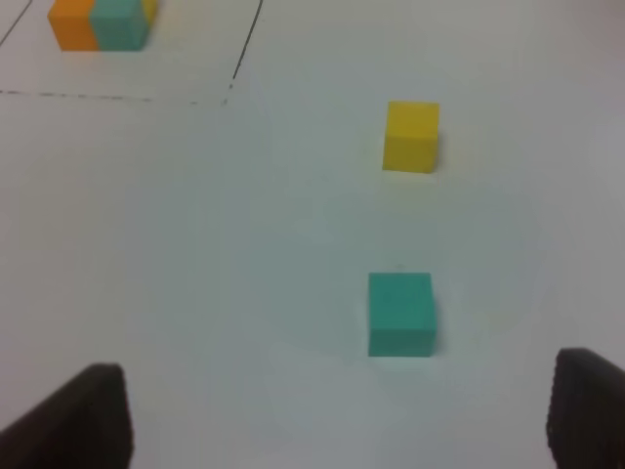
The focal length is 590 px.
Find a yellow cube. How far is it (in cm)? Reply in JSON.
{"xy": [411, 146], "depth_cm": 44.5}
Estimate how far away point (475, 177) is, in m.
0.459
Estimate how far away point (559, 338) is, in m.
0.372
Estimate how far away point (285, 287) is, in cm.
39.7
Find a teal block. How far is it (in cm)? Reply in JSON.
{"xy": [402, 312], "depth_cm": 35.5}
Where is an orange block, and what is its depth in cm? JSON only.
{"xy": [68, 17], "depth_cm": 53.6}
